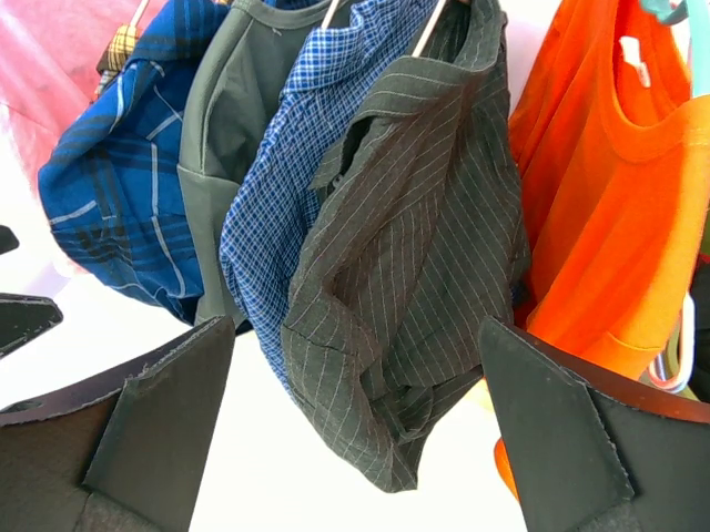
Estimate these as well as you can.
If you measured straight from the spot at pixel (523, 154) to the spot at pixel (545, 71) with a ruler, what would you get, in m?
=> 0.103 m or so.
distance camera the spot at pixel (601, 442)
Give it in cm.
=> I'd estimate 7.6 cm.
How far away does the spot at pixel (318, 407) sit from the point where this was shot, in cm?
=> 31.0 cm from the camera.
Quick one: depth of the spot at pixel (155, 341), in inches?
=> Around 26.4 in.
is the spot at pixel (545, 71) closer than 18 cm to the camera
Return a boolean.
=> false
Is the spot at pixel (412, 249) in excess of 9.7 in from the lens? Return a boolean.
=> true
